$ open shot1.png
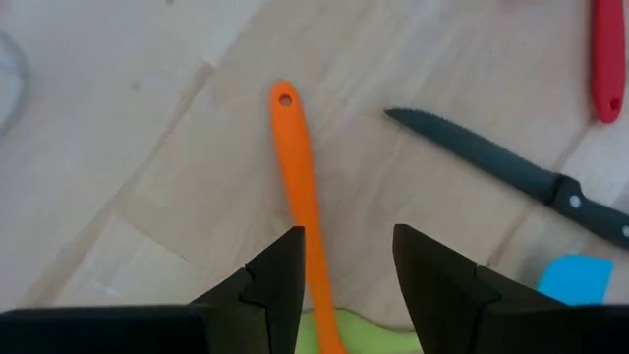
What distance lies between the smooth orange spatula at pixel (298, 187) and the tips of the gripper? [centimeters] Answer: 5.9 cm
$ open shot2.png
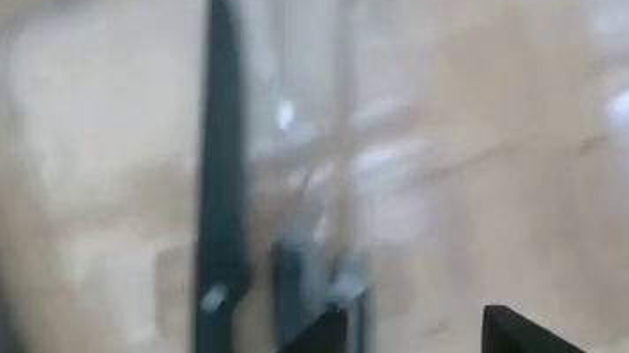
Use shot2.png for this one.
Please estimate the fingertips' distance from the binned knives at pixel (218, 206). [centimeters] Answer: 11.7 cm
